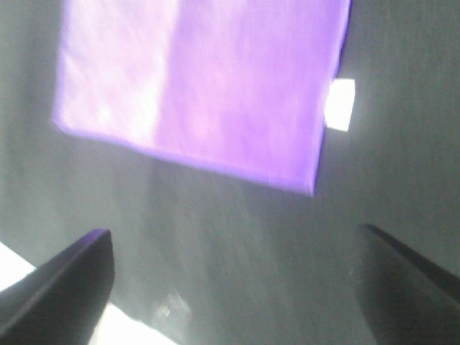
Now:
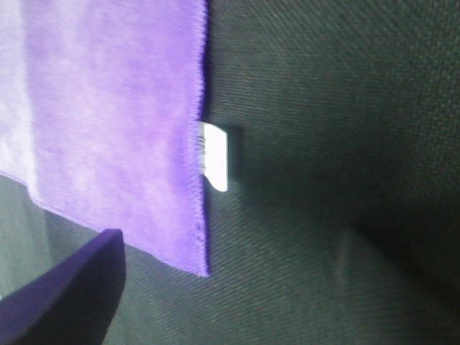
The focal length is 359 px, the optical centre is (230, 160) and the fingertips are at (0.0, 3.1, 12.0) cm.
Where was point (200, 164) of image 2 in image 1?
[325, 113]
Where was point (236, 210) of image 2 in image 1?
[348, 143]
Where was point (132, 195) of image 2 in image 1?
[255, 138]
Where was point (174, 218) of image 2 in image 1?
[294, 152]
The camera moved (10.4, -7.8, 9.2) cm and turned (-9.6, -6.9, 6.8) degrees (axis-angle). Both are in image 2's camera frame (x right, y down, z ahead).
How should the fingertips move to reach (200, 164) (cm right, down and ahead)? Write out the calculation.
Same point in image 1: (325, 113)
Lens distortion: small
With the camera's turn undone = (325, 113) rotated by (9.6, 6.9, -6.8) degrees = (367, 32)
Parallax in x = 367 - 200 = 167 px
Pixels from centre = 367 - 230 = 137 px
Depth = (focal length * move right - pixels from centre * move ahead) / parallax = (359 * 10.4 - 137 * 9.2) / 167 = (3733.6 - 1260.4) / 167 = 2473.2 / 167 = 14.8 cm
Right of the camera = (x - centre x) * depth / focal length = (200 - 230) * 14.8 / 359 = -1.2 cm
Down from the camera = (y - centre y) * depth / focal length = (164 - 160) * 14.8 / 359 = 0.2 cm
From the fingertips = (right, down, depth) - fingertips = (-1.2, 0.2, 14.8) - (0.0, 3.1, 12.0) = (-1.2, -2.9, 2.8) cm
Between the fingers? no
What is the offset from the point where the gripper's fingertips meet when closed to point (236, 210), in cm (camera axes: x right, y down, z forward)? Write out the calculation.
Same point in image 1: (348, 143)
Lens distortion: small
With the camera's turn undone = (348, 143) rotated by (9.6, 6.9, -6.8) degrees = (395, 62)
Parallax in x = 395 - 236 = 159 px
Pixels from centre = 395 - 230 = 165 px
Depth = (focal length * move right - pixels from centre * move ahead) / parallax = (359 * 10.4 - 165 * 9.2) / 159 = (3733.6 - 1518) / 159 = 2215.6 / 159 = 13.9 cm
Right of the camera = (x - centre x) * depth / focal length = (236 - 230) * 13.9 / 359 = 0.2 cm
Down from the camera = (y - centre y) * depth / focal length = (210 - 160) * 13.9 / 359 = 1.9 cm
From the fingertips = (right, down, depth) - fingertips = (0.2, 1.9, 13.9) - (0.0, 3.1, 12.0) = (0.2, -1.2, 1.9) cm
Between the fingers? no
